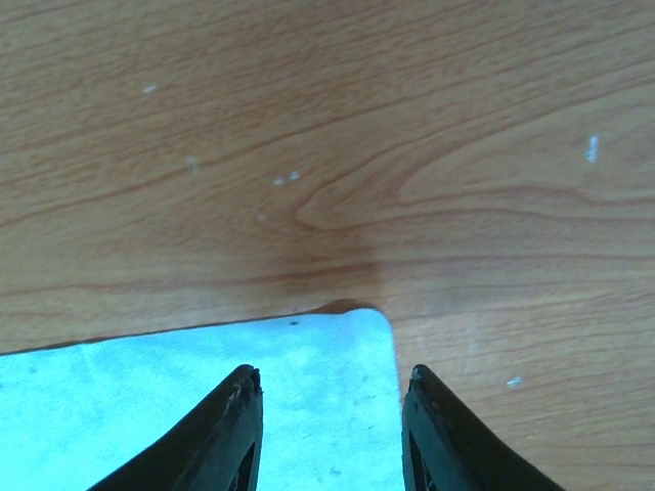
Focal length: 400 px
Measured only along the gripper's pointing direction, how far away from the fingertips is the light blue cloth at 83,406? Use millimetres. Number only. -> 11
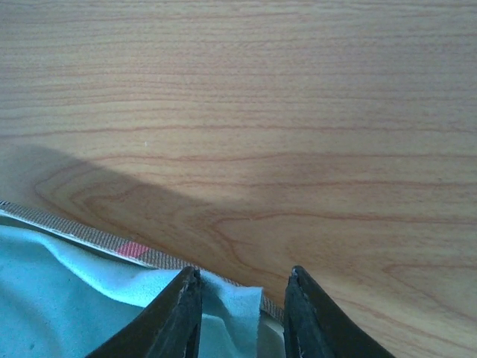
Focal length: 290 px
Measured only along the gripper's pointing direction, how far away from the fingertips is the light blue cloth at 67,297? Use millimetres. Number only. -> 15
